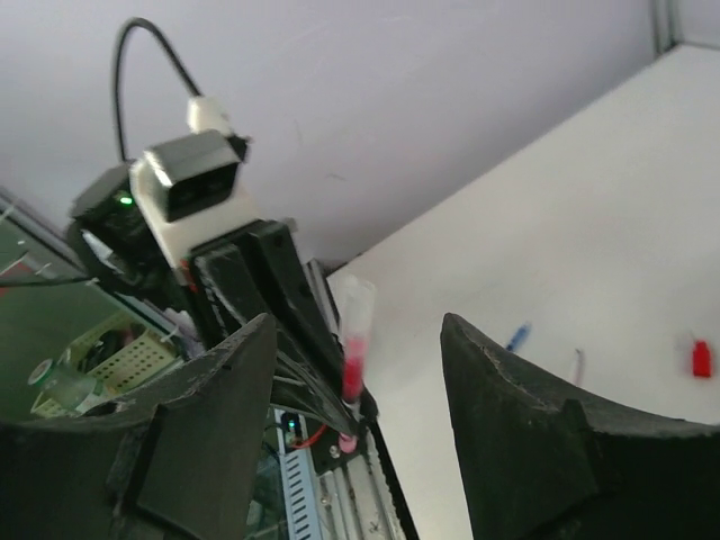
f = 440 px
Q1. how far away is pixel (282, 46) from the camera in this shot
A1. Approx. 625 mm.

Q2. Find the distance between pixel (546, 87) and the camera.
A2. Approx. 760 mm.

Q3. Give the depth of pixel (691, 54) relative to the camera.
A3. Approx. 682 mm.

